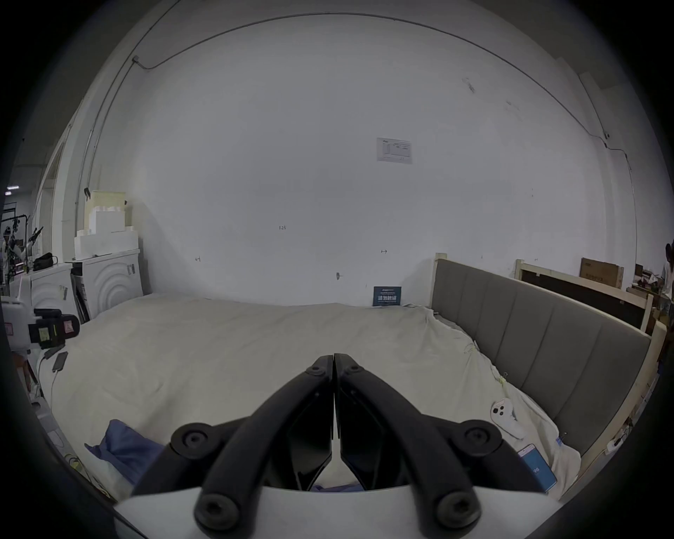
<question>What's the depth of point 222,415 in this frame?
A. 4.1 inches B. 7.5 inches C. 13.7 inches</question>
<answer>C</answer>
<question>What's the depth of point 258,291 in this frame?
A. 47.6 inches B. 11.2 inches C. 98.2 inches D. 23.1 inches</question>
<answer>A</answer>
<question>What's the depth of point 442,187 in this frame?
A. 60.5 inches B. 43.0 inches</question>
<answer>B</answer>
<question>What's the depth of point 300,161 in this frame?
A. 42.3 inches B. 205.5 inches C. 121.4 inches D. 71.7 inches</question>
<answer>A</answer>
